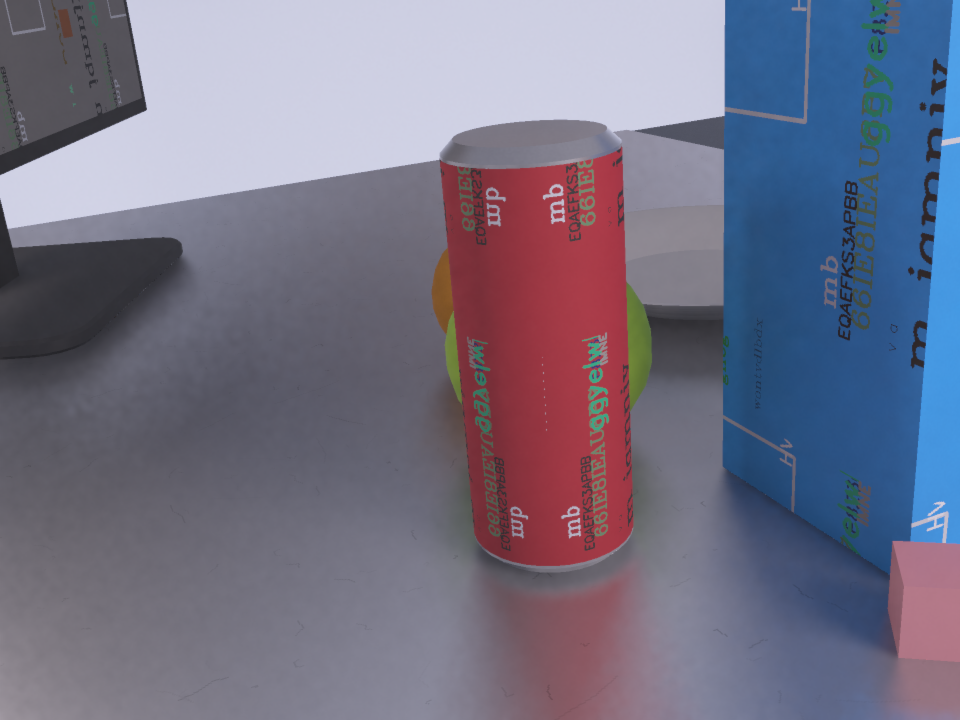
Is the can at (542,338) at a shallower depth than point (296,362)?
Yes
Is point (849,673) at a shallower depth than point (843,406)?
Yes
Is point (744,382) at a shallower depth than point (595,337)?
No
